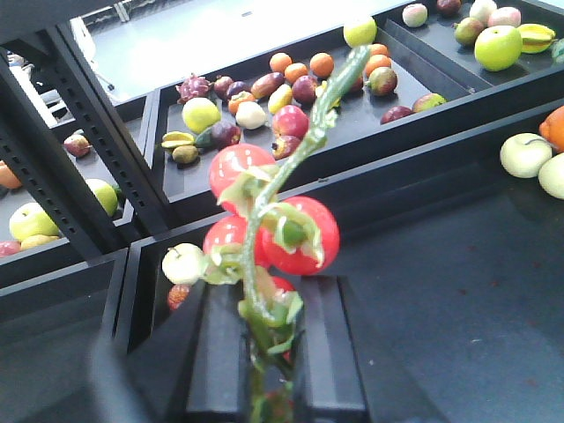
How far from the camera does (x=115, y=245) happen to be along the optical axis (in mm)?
950

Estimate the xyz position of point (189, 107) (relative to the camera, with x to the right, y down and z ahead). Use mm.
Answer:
(-240, -247, 1274)

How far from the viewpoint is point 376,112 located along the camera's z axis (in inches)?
45.82

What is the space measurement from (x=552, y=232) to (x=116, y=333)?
0.741m

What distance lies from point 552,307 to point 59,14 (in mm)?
701

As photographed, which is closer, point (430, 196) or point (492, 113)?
point (430, 196)

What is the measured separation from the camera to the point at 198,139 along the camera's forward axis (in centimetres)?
124.2

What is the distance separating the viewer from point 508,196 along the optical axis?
0.809 meters

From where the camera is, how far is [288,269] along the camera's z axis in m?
0.117

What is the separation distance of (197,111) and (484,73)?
79.1cm

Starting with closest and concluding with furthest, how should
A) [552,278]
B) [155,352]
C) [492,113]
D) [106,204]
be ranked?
[155,352] < [552,278] < [492,113] < [106,204]

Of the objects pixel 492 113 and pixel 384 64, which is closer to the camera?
pixel 492 113

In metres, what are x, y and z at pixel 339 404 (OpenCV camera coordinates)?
(0.012, 0.037, 0.076)

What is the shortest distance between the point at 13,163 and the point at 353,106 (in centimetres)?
84.7

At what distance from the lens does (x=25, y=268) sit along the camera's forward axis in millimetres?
1007

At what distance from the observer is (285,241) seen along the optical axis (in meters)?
0.116

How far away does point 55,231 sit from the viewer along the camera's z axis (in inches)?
42.61

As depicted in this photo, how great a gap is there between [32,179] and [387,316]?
0.659 meters

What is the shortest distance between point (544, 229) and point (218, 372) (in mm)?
796

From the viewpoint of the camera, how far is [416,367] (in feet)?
2.012

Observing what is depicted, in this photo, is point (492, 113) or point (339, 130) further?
point (339, 130)

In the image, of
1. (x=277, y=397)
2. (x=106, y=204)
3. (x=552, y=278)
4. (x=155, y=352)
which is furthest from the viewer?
(x=106, y=204)

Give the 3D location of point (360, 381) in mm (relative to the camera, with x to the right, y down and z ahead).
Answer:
(16, 34, 80)
